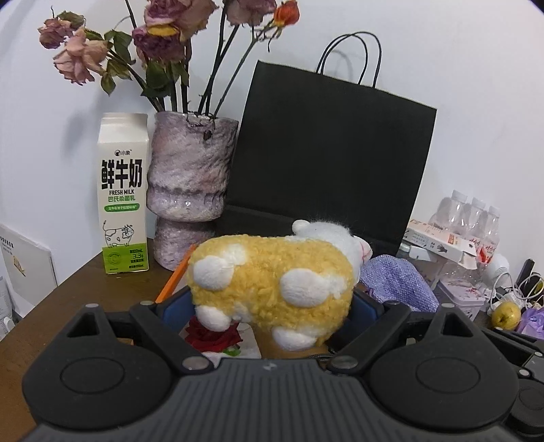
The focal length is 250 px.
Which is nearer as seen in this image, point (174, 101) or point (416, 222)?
point (174, 101)

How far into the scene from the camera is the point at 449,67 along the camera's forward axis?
322 millimetres

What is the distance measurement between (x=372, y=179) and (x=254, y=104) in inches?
7.02

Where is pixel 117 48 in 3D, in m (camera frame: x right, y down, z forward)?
(-0.216, -0.251, 0.243)

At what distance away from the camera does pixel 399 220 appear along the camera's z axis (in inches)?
12.39

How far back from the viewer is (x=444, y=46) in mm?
307

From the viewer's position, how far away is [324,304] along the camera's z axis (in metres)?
0.11

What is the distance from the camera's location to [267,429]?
3.7cm

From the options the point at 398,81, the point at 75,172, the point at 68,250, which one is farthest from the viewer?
the point at 68,250

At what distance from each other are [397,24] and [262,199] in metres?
0.41

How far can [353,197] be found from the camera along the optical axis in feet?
1.04

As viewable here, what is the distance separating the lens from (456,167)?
0.39m

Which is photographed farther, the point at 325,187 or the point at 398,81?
the point at 398,81

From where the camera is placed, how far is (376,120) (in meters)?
0.28

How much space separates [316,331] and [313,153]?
24.4 cm

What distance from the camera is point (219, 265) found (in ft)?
0.38

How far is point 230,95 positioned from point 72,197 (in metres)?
0.45

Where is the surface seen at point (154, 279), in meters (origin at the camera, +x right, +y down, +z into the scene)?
(-0.174, 0.080, 0.345)

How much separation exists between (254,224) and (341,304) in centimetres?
23.9

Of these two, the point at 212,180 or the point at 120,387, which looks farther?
the point at 212,180

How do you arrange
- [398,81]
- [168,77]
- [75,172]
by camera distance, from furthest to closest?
[75,172]
[398,81]
[168,77]

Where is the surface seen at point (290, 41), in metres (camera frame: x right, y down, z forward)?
(0.033, -0.312, 0.347)

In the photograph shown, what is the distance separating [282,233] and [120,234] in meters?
0.23
